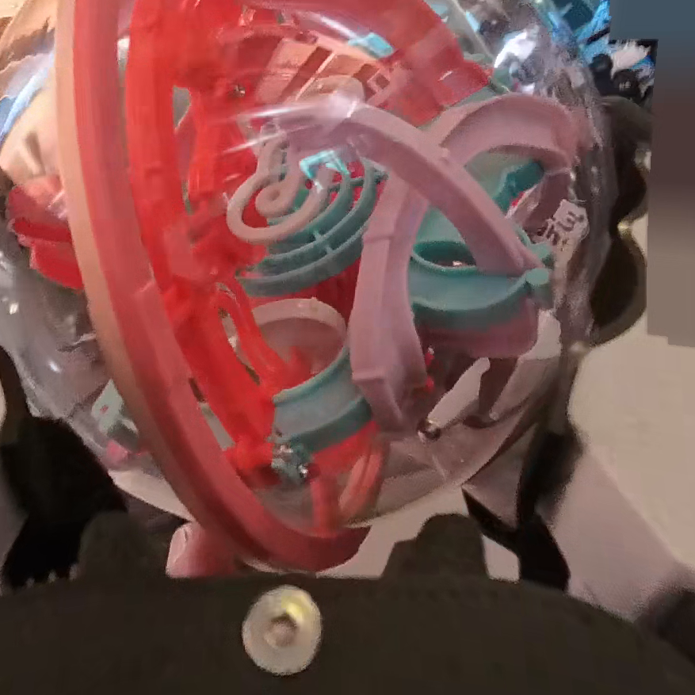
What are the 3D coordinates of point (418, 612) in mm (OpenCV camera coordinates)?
(5, 19, 58)

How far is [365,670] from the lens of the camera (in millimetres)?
55

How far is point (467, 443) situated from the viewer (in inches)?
4.92

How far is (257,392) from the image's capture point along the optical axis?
10.6cm

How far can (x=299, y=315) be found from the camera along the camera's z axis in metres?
0.107

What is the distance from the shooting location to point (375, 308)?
105 mm

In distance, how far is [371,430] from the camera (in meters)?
0.114

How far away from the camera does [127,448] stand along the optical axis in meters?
0.115

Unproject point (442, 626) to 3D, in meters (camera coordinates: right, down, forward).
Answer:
(0.007, 0.020, 0.057)

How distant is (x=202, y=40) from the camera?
0.097m

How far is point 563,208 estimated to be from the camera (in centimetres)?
11.9
